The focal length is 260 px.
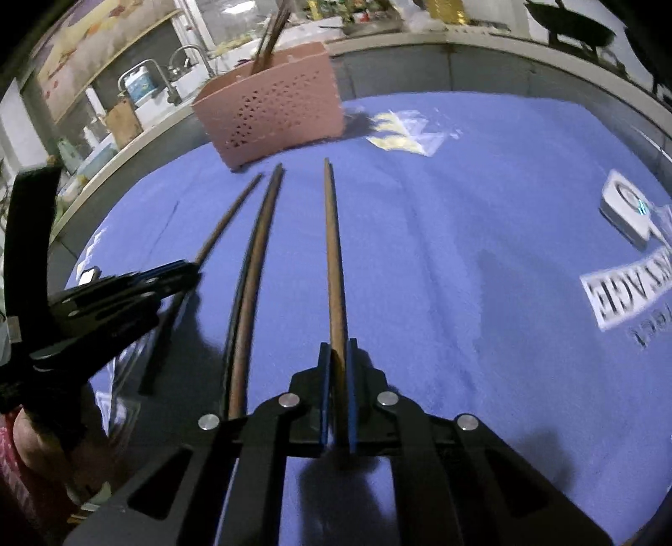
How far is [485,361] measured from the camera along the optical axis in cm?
10.2

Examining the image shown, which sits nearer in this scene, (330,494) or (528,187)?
(330,494)

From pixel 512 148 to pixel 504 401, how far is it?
232 mm

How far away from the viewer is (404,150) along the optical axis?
209mm

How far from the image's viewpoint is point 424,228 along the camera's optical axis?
0.152 meters

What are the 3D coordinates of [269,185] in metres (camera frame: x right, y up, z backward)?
(-0.065, 0.095, -0.224)

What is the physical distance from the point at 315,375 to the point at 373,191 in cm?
14.5

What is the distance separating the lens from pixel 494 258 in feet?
0.418

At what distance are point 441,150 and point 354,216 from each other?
11.4 centimetres

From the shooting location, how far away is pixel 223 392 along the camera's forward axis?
0.128m

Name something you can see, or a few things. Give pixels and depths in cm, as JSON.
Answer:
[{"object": "basket", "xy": [273, 122], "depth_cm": 23.3}]

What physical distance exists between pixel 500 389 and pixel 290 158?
0.270m

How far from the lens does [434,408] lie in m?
0.099

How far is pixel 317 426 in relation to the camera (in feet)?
0.218

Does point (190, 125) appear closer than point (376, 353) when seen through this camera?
No

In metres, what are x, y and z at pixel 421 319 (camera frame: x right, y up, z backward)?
(0.041, -0.016, -0.123)

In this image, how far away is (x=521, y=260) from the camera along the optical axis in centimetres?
12.2

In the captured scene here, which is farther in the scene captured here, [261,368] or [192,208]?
[192,208]
